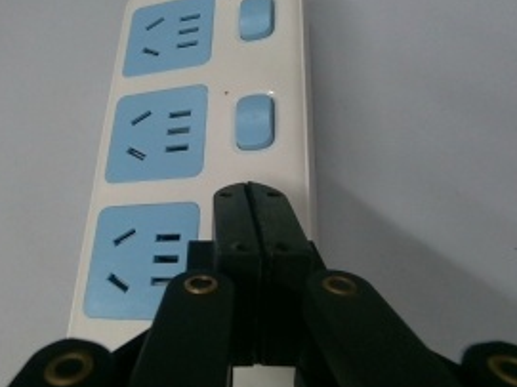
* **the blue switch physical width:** 0.5 in
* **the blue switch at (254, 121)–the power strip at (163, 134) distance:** 1.2 in
